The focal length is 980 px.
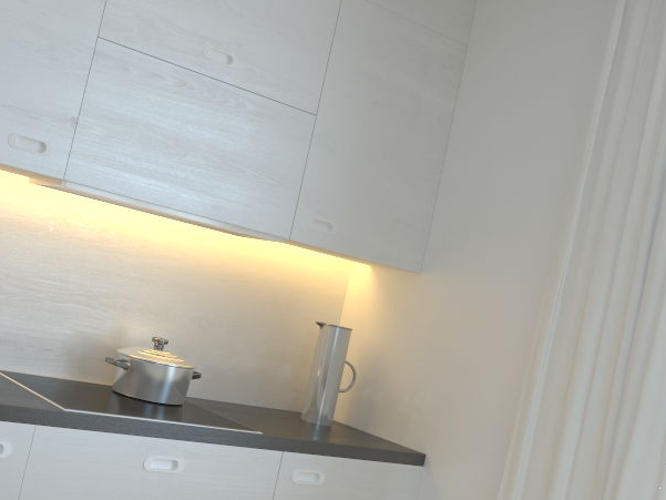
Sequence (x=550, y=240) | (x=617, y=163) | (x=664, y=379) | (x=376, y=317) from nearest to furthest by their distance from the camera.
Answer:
(x=664, y=379) → (x=617, y=163) → (x=550, y=240) → (x=376, y=317)

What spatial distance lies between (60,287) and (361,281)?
47.1 inches

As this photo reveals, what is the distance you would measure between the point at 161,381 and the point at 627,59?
173 cm

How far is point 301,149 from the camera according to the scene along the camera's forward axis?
10.4 feet

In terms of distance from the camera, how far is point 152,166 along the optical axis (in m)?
2.85

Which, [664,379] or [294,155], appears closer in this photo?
[664,379]

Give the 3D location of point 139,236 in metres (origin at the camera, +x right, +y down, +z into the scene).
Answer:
(-0.65, -0.04, 3.28)

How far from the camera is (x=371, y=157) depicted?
11.1 ft

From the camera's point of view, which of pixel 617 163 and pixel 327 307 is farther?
pixel 327 307

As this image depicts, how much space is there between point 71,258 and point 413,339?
4.03 ft

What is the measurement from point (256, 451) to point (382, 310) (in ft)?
3.03

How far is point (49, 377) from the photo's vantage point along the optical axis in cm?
310

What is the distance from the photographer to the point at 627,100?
2.96m

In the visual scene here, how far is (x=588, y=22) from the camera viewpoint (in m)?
3.19

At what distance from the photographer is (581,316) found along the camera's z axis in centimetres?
292

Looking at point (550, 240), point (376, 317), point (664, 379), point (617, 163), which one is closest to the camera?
point (664, 379)

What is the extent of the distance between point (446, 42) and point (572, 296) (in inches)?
43.2

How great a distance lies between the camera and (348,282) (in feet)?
12.6

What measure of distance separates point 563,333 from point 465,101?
100 centimetres

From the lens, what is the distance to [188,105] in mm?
2911

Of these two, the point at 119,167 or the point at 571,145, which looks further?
the point at 571,145

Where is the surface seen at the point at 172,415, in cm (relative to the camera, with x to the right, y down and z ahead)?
(-47, 49, 289)

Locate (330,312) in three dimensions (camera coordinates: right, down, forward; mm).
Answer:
(-10, 239, 3815)
